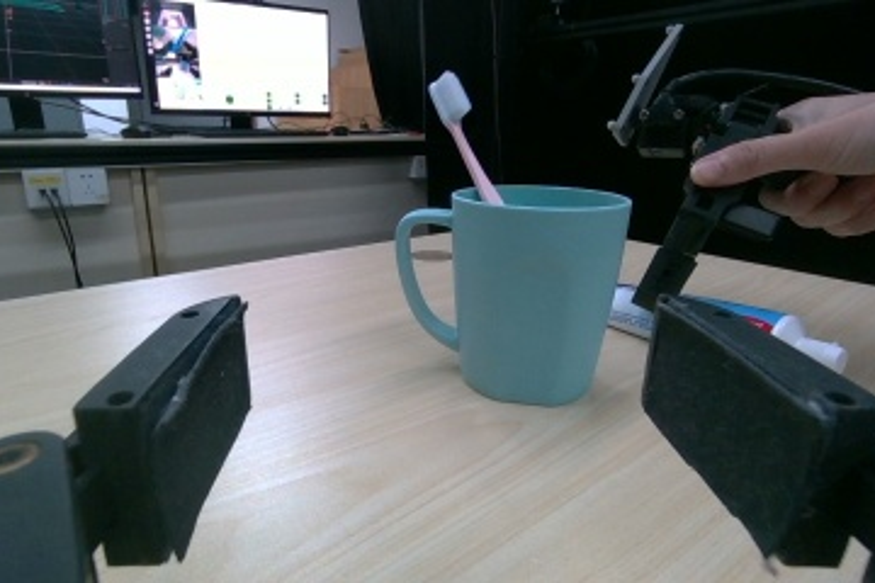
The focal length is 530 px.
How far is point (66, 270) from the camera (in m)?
1.28
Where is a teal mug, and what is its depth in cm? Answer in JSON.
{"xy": [538, 246], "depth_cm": 23.2}
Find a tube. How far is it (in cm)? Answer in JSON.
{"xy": [630, 319], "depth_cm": 34.6}
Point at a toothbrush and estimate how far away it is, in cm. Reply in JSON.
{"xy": [448, 95], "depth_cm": 29.2}
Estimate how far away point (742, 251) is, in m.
0.89
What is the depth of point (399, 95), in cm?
169.2
